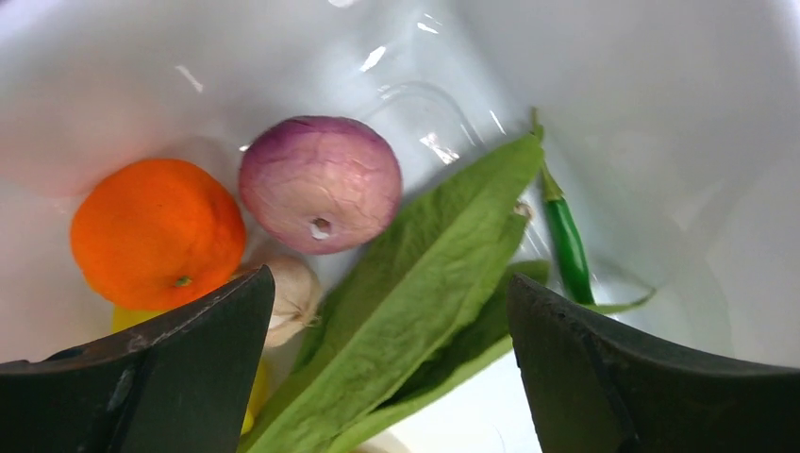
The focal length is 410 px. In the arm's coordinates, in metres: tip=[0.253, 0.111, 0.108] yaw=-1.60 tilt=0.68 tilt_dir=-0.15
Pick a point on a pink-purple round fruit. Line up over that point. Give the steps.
Pink-purple round fruit: pixel (321, 181)
Going straight down, the gripper lands at: (376, 236)
Offset right in the picture ~ -0.024 m
Offset up in the picture ~ 0.034 m
Picture right, in the arm's axes = (cos(yaw), sin(yaw)) = (cos(-1.60), sin(-1.60)) = (-0.029, -1.000)
Picture up, in the arm's axes = (-sin(yaw), cos(yaw)) = (1.000, -0.029)
Move = offset right * picture right + offset up * picture up = -0.024 * (-0.029, -1.000) + 0.034 * (1.000, -0.029) = (0.035, 0.023) m
Goal = tip + move = (0.253, 0.111) + (0.035, 0.023) = (0.288, 0.134) m
Length of the move = sqrt(0.035**2 + 0.023**2) = 0.042 m
Lined up already (within 0.02 m)? 0.042 >= 0.02, so no
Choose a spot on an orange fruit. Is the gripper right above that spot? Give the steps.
Orange fruit: pixel (157, 230)
Going straight down, the gripper lands at: (376, 236)
Offset right in the picture ~ -0.090 m
Offset up in the picture ~ 0.015 m
Picture right, in the arm's axes = (cos(yaw), sin(yaw)) = (cos(-1.60), sin(-1.60)) = (-0.029, -1.000)
Picture up, in the arm's axes = (-sin(yaw), cos(yaw)) = (1.000, -0.029)
Move = offset right * picture right + offset up * picture up = -0.090 * (-0.029, -1.000) + 0.015 * (1.000, -0.029) = (0.018, 0.090) m
Goal = tip + move = (0.253, 0.111) + (0.018, 0.090) = (0.271, 0.201) m
Length of the move = sqrt(0.018**2 + 0.090**2) = 0.092 m
Lined up (within 0.02 m)? 0.092 >= 0.02, so no
